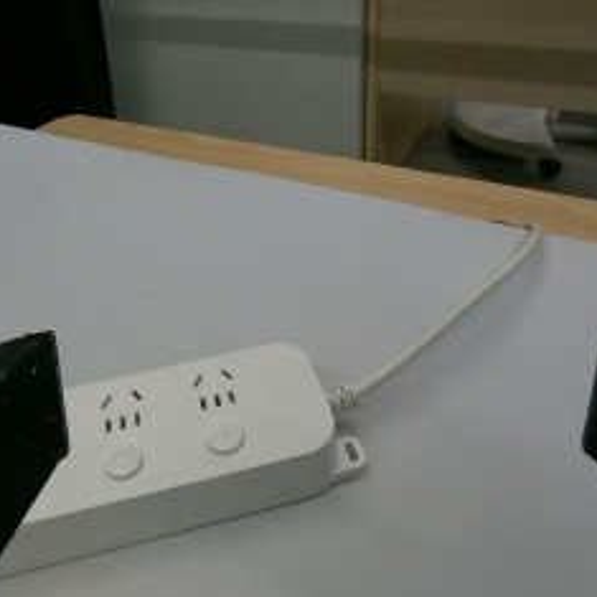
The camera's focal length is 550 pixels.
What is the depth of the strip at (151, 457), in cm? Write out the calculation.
True span ≈ 7.1 cm
Edge pixels: (132, 378), (171, 533)
Span in the image = √((171 - 132)² + (533 - 378)²) = 160 px
Distance from the camera = focal length × true span / span in the image = 550 × 7.1 / 160 = 24.4 cm
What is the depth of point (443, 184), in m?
0.481
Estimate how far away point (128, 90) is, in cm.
168.9
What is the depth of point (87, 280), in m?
0.377
